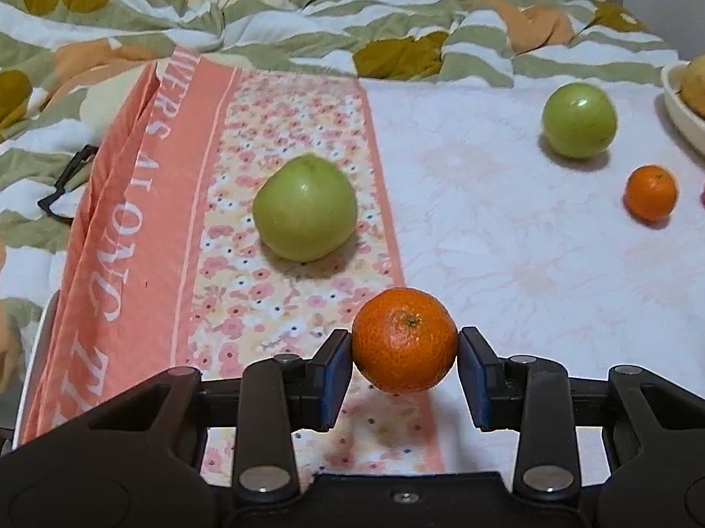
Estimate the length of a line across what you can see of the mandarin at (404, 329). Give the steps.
True span ≈ 3.3 cm
Edge pixels: (404, 287), (404, 393)
Span in the image = 393 - 287 = 106 px
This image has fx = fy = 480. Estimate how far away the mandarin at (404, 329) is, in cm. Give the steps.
Distance = focal length * true span / span in the image = 480 * 3.3 / 106 = 14.9 cm
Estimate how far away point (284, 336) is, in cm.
21.5
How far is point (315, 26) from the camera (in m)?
0.800
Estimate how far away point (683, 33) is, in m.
1.096
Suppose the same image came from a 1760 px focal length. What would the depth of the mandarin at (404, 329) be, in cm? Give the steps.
Distance = focal length * true span / span in the image = 1760 * 3.3 / 106 = 54.8 cm
